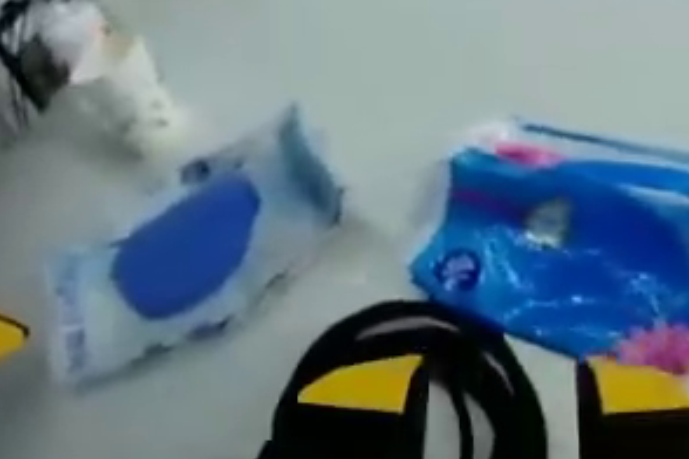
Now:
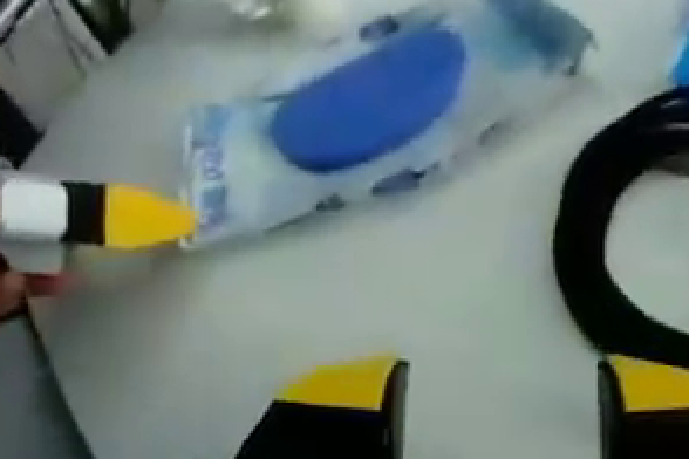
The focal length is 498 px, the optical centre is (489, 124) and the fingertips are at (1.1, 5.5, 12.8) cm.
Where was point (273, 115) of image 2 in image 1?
[114, 261]
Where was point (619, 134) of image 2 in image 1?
[340, 335]
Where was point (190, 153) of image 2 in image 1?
[54, 299]
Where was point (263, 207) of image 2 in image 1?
[110, 350]
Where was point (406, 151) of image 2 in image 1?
[210, 302]
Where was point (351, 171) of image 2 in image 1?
[171, 319]
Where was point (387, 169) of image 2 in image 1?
[195, 320]
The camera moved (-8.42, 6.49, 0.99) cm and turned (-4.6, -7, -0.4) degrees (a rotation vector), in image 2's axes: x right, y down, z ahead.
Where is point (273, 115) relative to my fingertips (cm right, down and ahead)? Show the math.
In image 1: (114, 261)
Lens distortion: too large to triangulate
Depth: about 25.4 cm
Right of the camera: about -11.9 cm
Down from the camera: about -0.5 cm
Offset = (right, down, depth) - fingertips = (-11.9, -0.5, 25.4) - (1.1, 5.5, 12.8) = (-13.0, -6.0, 12.6) cm
Between the fingers? no
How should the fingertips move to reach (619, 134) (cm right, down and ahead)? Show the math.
In image 1: (340, 335)
Lens distortion: too large to triangulate
Depth: about 18.7 cm
Right of the camera = (x - centre x) * depth / focal length = (619 - 489) * 18.7 / 498 = 4.9 cm
Down from the camera = (y - centre y) * depth / focal length = (134 - 124) * 18.7 / 498 = 0.4 cm
Offset = (right, down, depth) - fingertips = (4.9, 0.4, 18.7) - (1.1, 5.5, 12.8) = (3.8, -5.1, 5.9) cm
Between the fingers? no
